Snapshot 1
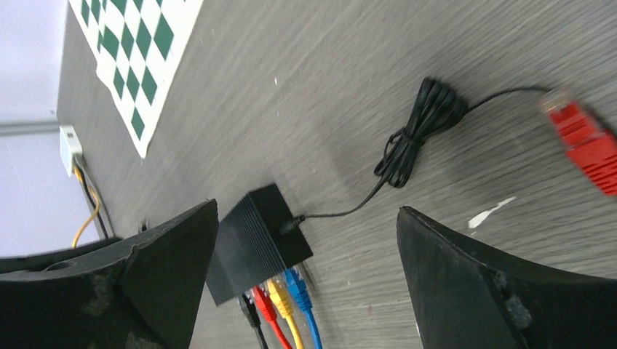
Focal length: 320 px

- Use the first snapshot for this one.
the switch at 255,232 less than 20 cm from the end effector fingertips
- Yes
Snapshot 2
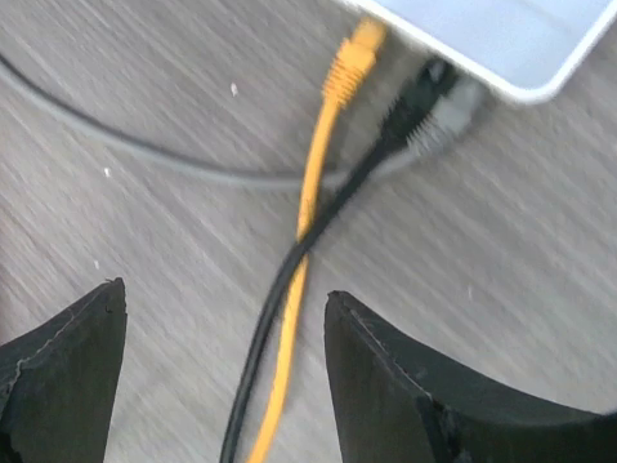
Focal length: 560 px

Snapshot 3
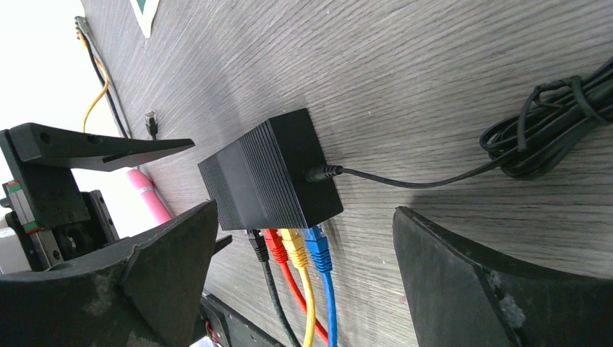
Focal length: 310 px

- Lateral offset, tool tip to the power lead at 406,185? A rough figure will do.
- Right 5 cm
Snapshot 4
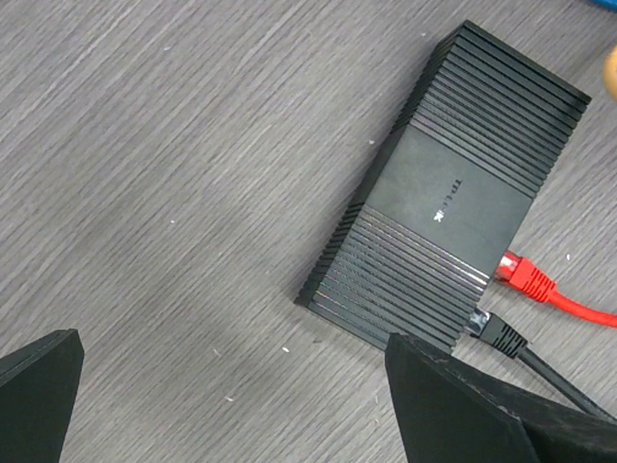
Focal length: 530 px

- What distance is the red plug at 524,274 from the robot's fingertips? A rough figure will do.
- 16 cm
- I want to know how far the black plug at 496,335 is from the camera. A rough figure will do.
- 23 cm
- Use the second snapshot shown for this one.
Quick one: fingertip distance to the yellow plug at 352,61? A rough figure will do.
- 11 cm
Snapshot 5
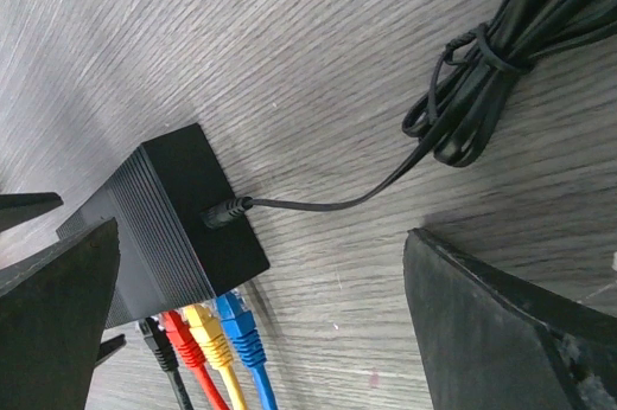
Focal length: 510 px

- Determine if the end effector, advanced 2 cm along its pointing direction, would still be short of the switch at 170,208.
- Yes
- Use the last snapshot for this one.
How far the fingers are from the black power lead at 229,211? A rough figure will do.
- 4 cm
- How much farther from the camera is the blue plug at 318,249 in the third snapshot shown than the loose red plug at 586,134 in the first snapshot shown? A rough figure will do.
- 8 cm
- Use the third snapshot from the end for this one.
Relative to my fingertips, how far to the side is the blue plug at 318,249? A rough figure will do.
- Right 1 cm
